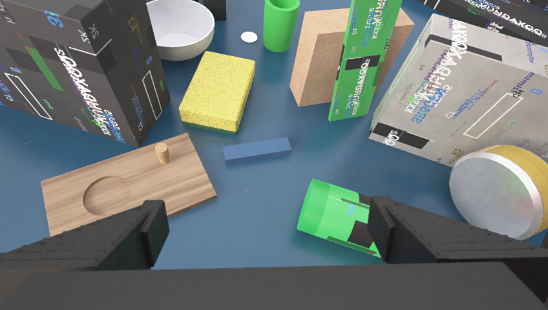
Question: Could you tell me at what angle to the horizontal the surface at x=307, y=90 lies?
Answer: ~90°.

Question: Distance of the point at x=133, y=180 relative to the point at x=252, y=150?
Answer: ~118 millimetres.

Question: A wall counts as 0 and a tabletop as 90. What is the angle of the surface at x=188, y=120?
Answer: ~2°.

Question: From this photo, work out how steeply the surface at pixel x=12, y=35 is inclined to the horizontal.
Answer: ~90°.

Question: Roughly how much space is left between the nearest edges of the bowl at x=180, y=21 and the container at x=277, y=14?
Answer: ~65 millimetres.

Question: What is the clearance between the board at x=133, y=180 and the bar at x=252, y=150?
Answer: ~23 millimetres.

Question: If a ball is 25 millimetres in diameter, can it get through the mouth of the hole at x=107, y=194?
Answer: Yes.

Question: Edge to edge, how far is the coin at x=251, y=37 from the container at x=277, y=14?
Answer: ~9 millimetres.

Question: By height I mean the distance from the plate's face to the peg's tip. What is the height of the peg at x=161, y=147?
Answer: ~22 millimetres.

